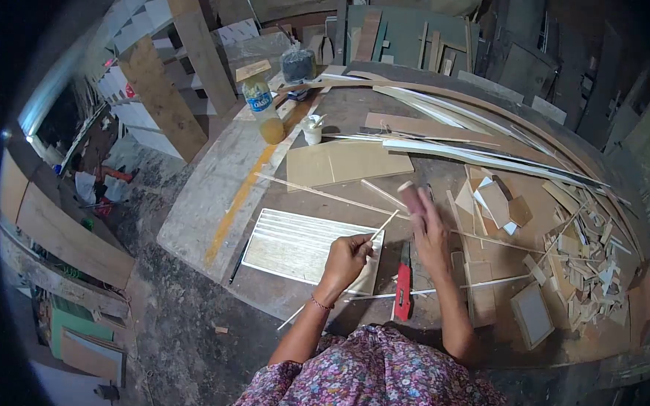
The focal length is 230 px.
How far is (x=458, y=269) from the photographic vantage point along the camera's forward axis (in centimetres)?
45.2

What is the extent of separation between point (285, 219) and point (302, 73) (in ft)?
2.752

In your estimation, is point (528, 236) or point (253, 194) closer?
point (528, 236)

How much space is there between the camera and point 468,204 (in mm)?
529

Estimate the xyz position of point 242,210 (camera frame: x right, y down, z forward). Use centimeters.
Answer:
(-27.3, 2.2, 72.0)

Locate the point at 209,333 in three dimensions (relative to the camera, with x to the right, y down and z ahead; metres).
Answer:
(-0.891, 0.940, 1.327)

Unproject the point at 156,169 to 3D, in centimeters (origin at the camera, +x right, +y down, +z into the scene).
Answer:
(-228.3, -48.2, 242.7)

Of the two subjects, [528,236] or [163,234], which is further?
[163,234]

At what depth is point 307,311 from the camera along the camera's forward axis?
318mm

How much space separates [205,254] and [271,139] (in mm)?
496

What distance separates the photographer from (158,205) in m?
2.107

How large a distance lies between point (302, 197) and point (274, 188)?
0.321 ft

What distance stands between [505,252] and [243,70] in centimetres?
95.2

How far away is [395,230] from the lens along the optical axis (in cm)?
54.7

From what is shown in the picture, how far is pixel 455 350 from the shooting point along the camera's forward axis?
26.7cm

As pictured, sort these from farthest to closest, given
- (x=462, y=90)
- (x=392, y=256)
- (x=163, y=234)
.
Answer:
1. (x=462, y=90)
2. (x=163, y=234)
3. (x=392, y=256)

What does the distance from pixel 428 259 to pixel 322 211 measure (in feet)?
1.117

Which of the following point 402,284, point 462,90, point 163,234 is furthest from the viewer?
point 462,90

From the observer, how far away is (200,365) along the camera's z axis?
1.166m

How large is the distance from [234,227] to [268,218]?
16.4 cm

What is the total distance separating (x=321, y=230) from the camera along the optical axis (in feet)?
1.901

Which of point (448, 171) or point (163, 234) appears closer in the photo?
point (448, 171)

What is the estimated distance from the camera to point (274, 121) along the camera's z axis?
2.760ft
